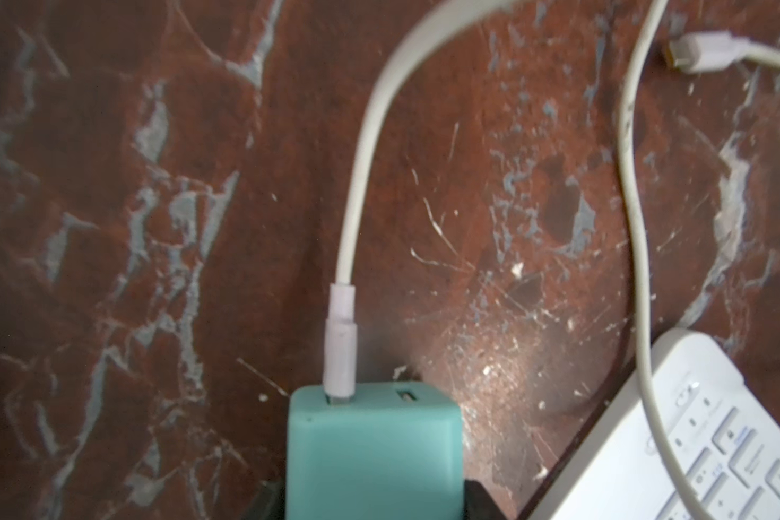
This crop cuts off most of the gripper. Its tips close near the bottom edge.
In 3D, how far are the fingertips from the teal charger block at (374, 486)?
around 2.3 cm

